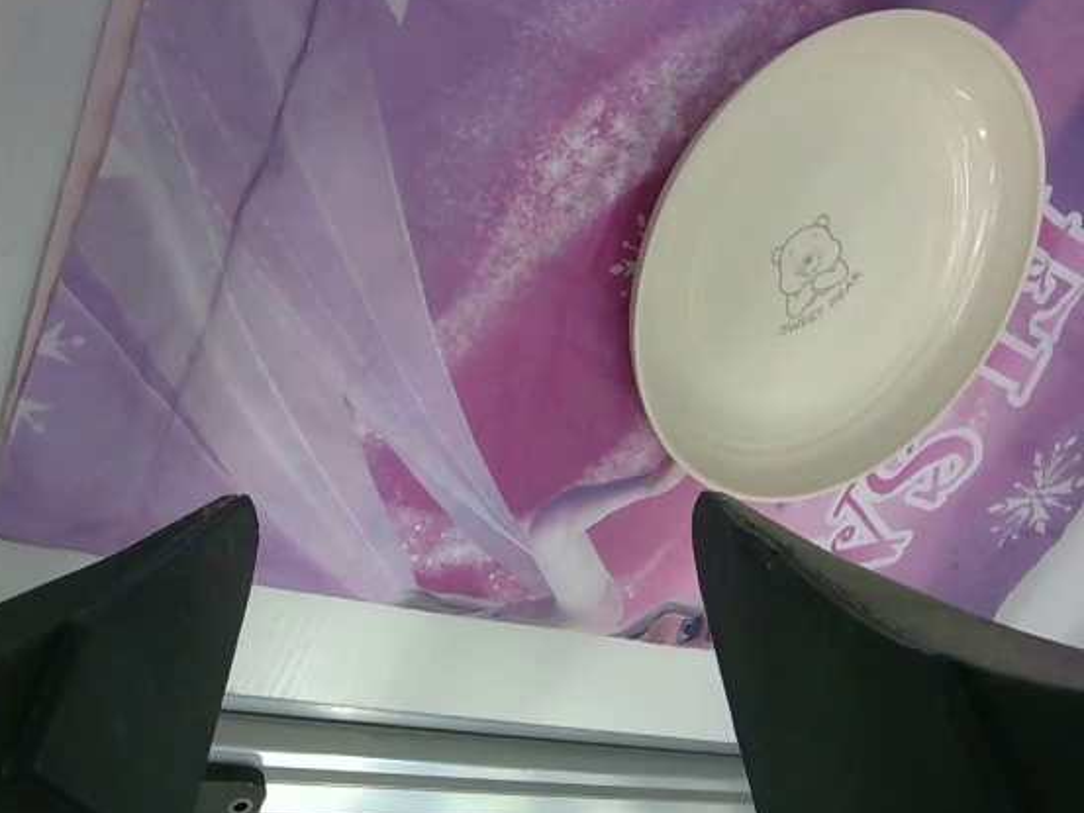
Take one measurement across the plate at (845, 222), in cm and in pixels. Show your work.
Physical size ~ 19.7 cm
Edge pixels: (702, 483), (969, 26)
Size in pixels = sqrt((969 - 702)**2 + (483 - 26)**2) = 529 px
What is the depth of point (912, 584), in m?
0.46
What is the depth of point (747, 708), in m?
0.12
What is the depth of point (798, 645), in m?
0.10
